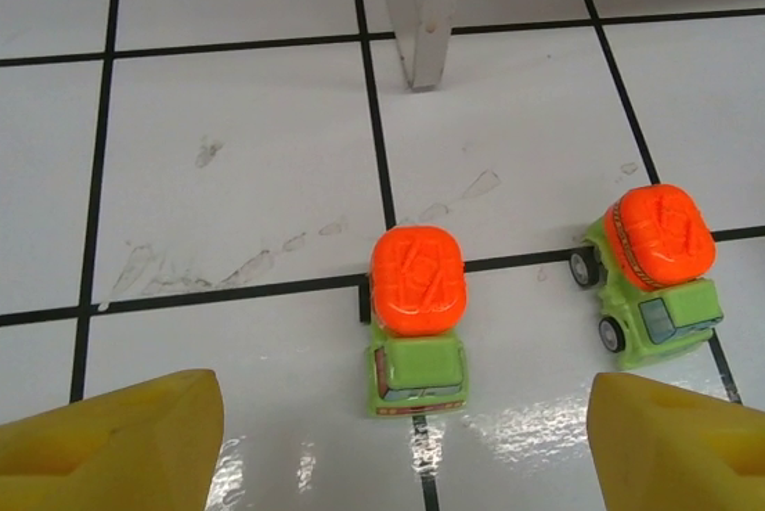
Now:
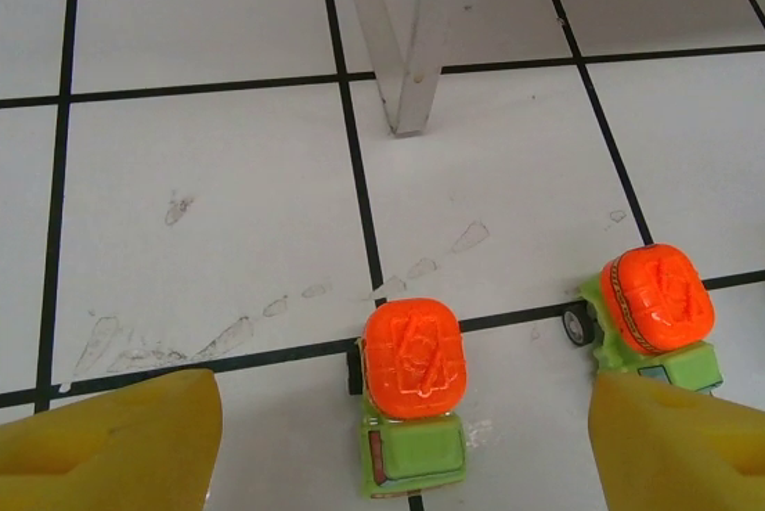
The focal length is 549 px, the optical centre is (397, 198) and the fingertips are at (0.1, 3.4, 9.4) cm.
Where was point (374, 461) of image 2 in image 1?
[378, 376]
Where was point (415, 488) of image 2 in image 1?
[418, 404]
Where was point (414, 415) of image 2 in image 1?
[416, 330]
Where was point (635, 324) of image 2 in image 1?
[635, 258]
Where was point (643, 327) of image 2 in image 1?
[643, 261]
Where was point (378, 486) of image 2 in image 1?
[382, 400]
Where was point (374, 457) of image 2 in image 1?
[378, 372]
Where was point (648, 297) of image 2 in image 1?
[647, 231]
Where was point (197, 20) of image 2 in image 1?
out of view
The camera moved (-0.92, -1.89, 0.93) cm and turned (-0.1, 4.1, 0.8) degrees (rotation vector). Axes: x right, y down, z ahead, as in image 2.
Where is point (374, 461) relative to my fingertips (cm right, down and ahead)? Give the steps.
Match in image 1: (378, 376)
Lens distortion: small
With the camera's turn undone = (378, 376) rotated by (0.1, -4.1, -0.8) degrees = (341, 376)
Disparity in y = 376 − 461 = -85 px
Pixels from centre = 376 − 198 = 178 px
Depth = (focal length × move down − pixels from centre × move ahead) ÷ disparity = (549 × (-1.89) − 178 × 0.93) ÷ (-85) = (-1037.61 − 165.54) ÷ (-85) = -1203.15 ÷ (-85) = 14.2 cm
Right of the camera = (x − centre x) × depth ÷ focal length = (374 − 397) × 14.2 ÷ 549 = -0.6 cm
Down from the camera = (y − centre y) × depth ÷ focal length = (461 − 198) × 14.2 ÷ 549 = 6.8 cm
From the fingertips = (right, down, depth) − fingertips = (-0.6, 6.8, 14.2) − (0.1, 3.4, 9.4) = (-0.7, 3.4, 4.8) cm
Would the fingertips close on that exact spot? no
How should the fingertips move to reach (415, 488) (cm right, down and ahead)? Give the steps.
Match in image 1: (418, 404)
Lens distortion: small
With the camera's turn undone = (418, 404) rotated by (0.1, -4.1, -0.8) degrees = (382, 403)
Disparity in y = 403 − 488 = -85 px
Pixels from centre = 403 − 198 = 205 px
Depth = (focal length × move down − pixels from centre × move ahead) ÷ disparity = (549 × (-1.89) − 205 × 0.93) ÷ (-85) = (-1037.61 − 190.65) ÷ (-85) = -1228.26 ÷ (-85) = 14.5 cm
Right of the camera = (x − centre x) × depth ÷ focal length = (415 − 397) × 14.5 ÷ 549 = 0.5 cm
Down from the camera = (y − centre y) × depth ÷ focal length = (488 − 198) × 14.5 ÷ 549 = 7.7 cm
From the fingertips = (right, down, depth) − fingertips = (0.5, 7.7, 14.5) − (0.1, 3.4, 9.4) = (0.4, 4.3, 5.1) cm
Would the fingertips close on that exact spot? no
